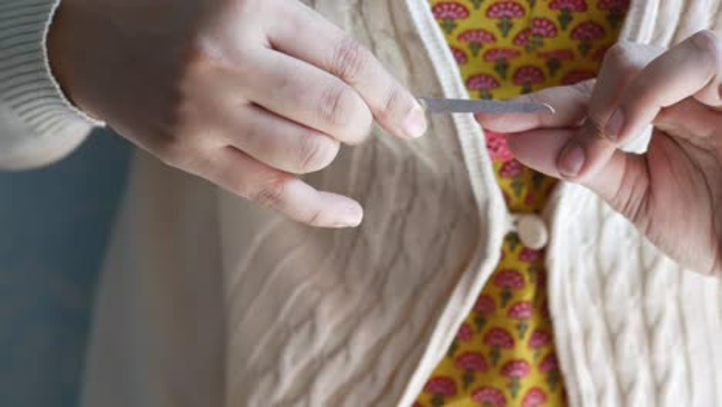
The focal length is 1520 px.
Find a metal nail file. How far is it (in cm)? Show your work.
Location: (482, 105)
Edge pixels: (421, 104), (553, 108)
Size in pixels = sqrt((553 - 421)**2 + (108 - 104)**2) = 132 px
True size ~ 5.3 cm
Distance = focal length * true size / size in pixels = 1520 * 5.3 / 132 = 61.0 cm
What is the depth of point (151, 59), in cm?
60.8
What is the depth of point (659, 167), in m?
0.669
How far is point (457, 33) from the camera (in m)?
0.716
